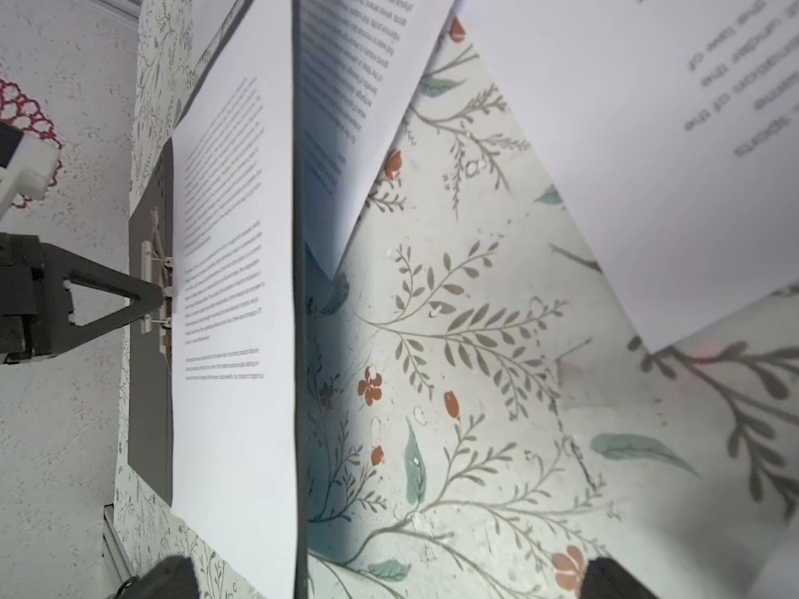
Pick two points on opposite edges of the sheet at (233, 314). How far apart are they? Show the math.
True size ≈ 30.2 cm
Endpoints: (229, 41), (237, 571)
Size in the image = √((237 − 229)² + (571 − 41)²) = 530 px
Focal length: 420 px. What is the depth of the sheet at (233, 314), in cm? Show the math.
Distance from the camera = focal length × true size / size in the image = 420 × 30.2 / 530 = 23.9 cm
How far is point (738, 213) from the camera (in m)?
0.096
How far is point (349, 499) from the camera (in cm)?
20.0
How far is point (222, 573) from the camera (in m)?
0.311
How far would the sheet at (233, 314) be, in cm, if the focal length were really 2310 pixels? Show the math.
Distance from the camera = focal length × true size / size in the image = 2310 × 30.2 / 530 = 131.6 cm
